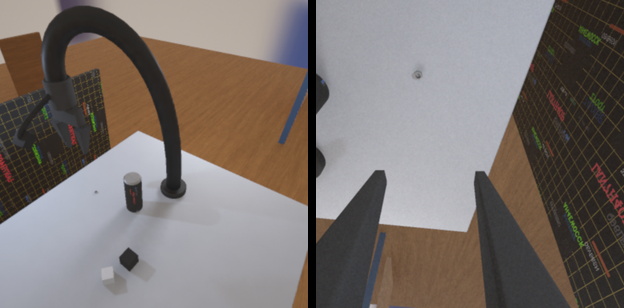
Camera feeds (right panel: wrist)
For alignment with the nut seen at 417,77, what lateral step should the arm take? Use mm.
Something like 25 mm to the left.
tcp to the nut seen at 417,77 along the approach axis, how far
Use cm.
I'd say 17.8 cm.
